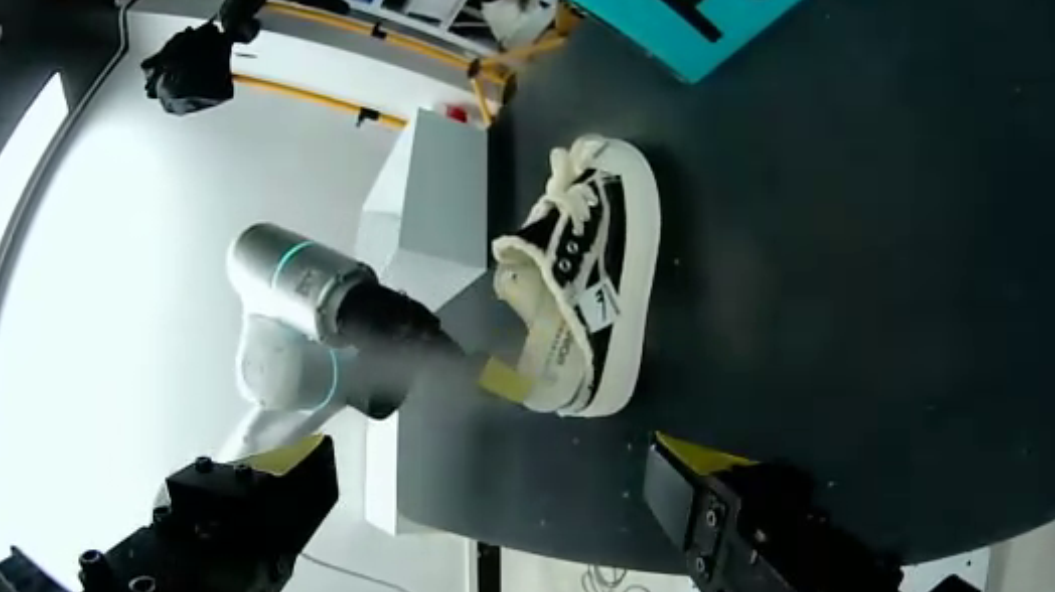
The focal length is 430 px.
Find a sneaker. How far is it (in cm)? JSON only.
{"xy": [574, 270], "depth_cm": 32.8}
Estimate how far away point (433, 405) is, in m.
0.715
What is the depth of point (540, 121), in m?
0.583
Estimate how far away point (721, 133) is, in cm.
29.9
